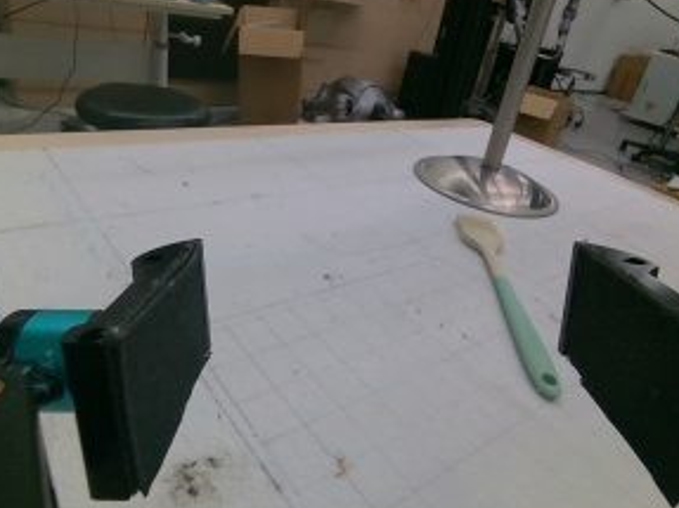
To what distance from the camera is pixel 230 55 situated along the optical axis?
2533 mm

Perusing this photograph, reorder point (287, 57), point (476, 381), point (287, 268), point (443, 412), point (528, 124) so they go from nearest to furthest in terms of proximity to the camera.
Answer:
point (443, 412), point (476, 381), point (287, 268), point (287, 57), point (528, 124)

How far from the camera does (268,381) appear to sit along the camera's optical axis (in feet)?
0.771

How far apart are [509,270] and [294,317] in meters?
0.177

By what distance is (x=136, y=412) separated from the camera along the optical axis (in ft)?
0.229

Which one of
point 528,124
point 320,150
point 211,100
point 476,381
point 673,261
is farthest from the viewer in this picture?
point 528,124

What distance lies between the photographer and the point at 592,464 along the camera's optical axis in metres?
0.227

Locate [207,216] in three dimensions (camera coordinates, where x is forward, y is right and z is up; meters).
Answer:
(0.363, -0.094, 0.027)

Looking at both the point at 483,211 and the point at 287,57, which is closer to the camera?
the point at 483,211

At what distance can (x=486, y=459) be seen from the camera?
0.218 metres

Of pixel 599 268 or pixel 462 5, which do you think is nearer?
pixel 599 268

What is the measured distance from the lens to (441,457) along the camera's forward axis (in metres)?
0.216

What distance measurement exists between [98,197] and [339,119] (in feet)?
8.054

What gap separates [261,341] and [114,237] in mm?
128

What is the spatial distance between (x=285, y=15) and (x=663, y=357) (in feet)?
9.084

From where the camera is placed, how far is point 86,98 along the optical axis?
3.939 ft

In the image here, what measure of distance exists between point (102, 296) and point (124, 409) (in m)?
0.219

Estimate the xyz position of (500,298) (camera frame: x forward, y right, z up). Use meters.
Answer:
(0.334, 0.104, -0.029)

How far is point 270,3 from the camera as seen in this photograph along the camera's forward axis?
2732 millimetres

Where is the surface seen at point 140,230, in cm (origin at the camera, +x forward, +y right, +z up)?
(32.9, -12.8, 1.5)

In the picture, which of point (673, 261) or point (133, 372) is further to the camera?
point (673, 261)

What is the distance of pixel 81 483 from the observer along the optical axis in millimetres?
178

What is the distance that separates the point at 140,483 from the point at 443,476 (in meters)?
0.164
